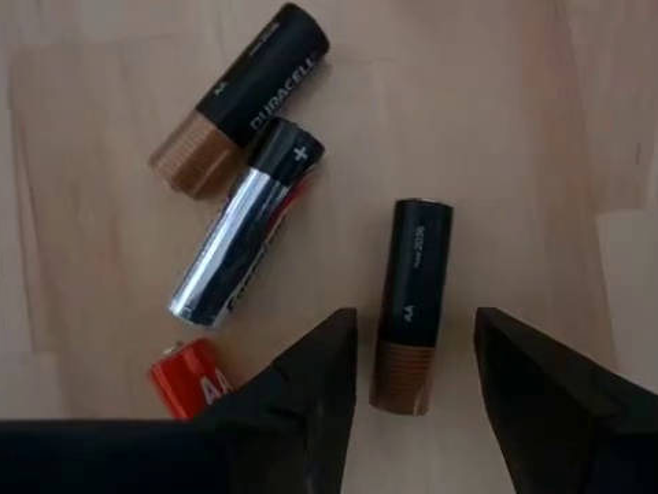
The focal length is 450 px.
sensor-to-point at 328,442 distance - 7.2cm.
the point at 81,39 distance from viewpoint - 11.2cm.
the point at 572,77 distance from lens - 10.8cm.
